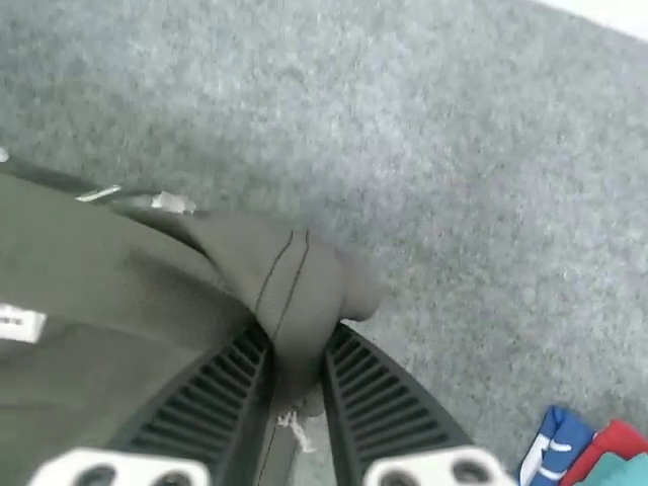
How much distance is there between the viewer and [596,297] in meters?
0.26

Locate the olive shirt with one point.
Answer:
(112,294)

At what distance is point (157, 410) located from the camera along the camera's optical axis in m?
0.09

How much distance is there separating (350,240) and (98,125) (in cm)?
13.5

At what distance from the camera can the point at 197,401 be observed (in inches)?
3.64

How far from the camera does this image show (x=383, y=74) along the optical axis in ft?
0.84

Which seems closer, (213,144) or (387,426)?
(387,426)

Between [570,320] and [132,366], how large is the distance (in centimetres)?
22.3

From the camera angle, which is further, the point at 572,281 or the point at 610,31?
the point at 610,31

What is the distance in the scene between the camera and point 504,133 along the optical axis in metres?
0.26

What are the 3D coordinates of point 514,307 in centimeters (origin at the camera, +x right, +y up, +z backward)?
(9.8, -3.5, -24.8)

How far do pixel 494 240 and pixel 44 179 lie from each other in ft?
0.74

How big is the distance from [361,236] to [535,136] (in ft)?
0.40

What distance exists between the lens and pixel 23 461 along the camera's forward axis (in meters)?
0.18

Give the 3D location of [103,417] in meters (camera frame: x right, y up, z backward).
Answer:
(-0.092, -0.069, -0.183)

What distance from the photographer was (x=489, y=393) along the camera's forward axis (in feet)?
0.78

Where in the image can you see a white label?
[20,322]

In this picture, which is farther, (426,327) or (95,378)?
(426,327)

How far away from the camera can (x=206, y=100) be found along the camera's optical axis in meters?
0.23
